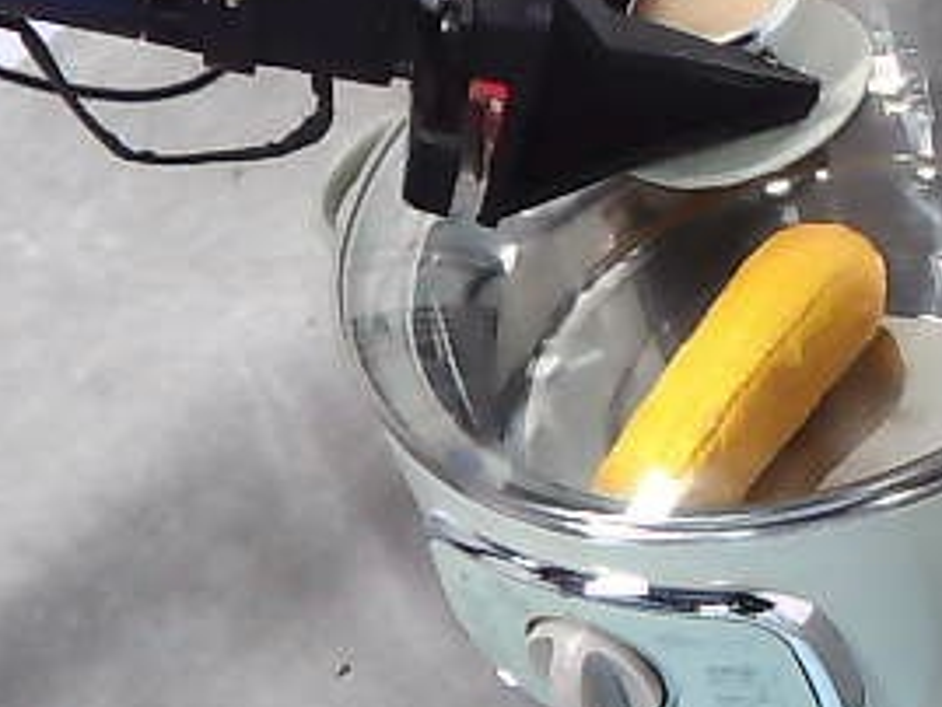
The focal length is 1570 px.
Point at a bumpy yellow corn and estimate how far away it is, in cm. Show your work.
Position in the image: (800, 306)
Edges: (692, 332), (804, 422)
Span in the image = √((804 − 692)² + (422 − 332)²) = 144 px
Actual span ≈ 4.2 cm
Distance = focal length × actual span ÷ span in the image = 1570 × 4.2 ÷ 144 = 45.8 cm
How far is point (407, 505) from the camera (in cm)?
58.0
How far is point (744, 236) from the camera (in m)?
0.525
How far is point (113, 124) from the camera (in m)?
0.807
